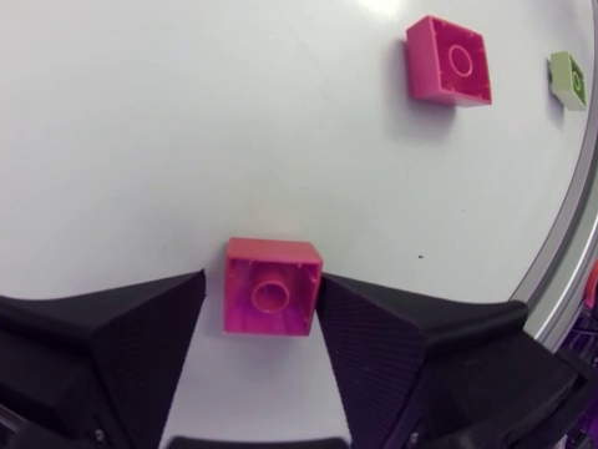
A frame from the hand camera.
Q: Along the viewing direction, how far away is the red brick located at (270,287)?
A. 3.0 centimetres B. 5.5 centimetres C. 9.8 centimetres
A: C. 9.8 centimetres
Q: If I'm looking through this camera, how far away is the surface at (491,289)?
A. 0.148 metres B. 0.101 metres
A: A. 0.148 metres
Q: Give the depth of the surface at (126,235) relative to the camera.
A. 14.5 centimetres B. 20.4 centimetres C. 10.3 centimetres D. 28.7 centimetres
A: C. 10.3 centimetres
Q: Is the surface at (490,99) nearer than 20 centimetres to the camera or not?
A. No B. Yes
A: B. Yes
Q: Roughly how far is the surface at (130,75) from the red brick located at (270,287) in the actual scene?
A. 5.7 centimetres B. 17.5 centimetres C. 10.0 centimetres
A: C. 10.0 centimetres
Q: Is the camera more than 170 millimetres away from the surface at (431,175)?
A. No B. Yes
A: A. No
